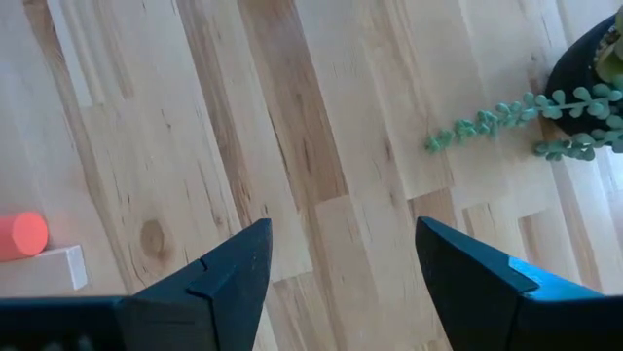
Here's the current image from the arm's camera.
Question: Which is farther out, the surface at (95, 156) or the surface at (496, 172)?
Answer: the surface at (496, 172)

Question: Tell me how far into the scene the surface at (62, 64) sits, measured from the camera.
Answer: 229 millimetres

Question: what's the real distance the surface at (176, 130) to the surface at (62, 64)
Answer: 93 millimetres

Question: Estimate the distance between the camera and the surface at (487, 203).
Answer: 271 millimetres

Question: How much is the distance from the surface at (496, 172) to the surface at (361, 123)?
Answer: 127 millimetres

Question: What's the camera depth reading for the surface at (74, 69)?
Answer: 230 millimetres

